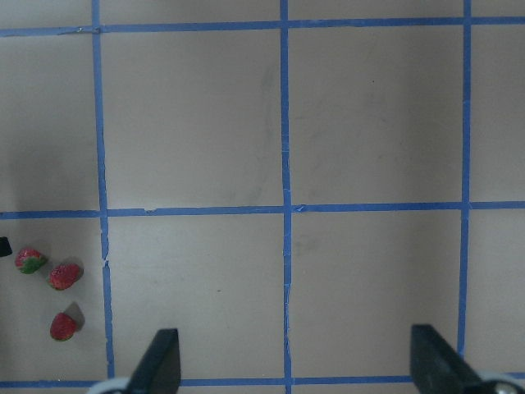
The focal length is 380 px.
does the red strawberry at (29, 260) fall within 100 centimetres of gripper tips
[A] Yes [B] No
A

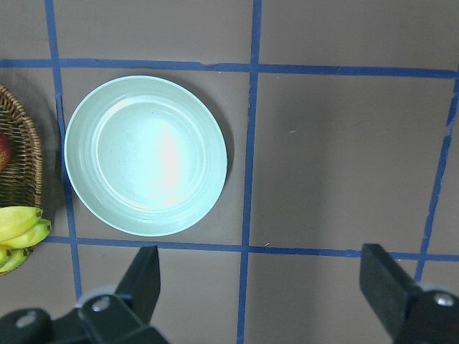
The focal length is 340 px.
does the pale mint plate at (145, 153) fall within 40 centimetres of gripper tips
[A] No [B] Yes
B

